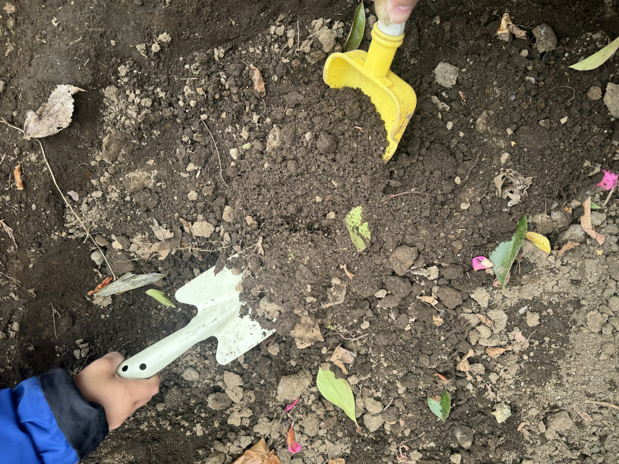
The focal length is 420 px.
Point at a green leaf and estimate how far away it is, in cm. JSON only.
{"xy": [508, 252], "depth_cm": 43.5}
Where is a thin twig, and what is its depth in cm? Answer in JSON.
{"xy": [72, 208], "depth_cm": 46.9}
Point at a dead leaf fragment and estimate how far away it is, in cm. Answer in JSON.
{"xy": [51, 113], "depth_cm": 43.9}
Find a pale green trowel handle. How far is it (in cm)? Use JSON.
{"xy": [162, 352], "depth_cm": 45.2}
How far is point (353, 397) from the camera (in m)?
0.492
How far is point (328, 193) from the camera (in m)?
0.440
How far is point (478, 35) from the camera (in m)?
0.411
